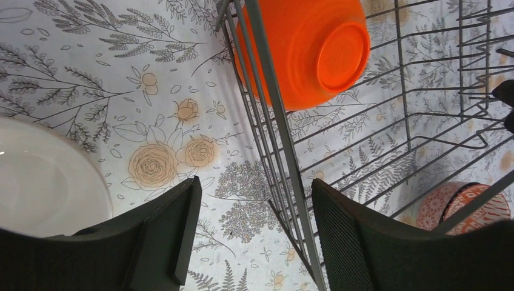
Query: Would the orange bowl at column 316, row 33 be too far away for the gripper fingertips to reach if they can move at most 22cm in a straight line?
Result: no
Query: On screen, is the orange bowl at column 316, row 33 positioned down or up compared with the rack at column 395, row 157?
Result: up
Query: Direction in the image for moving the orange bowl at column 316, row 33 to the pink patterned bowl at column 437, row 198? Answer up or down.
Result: down
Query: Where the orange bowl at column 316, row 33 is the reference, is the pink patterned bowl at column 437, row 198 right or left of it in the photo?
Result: right
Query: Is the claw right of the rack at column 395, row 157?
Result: no
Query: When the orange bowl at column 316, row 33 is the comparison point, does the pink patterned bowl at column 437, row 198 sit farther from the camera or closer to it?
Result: farther
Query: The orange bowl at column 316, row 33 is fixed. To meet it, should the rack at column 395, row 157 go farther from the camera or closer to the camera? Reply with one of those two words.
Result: closer
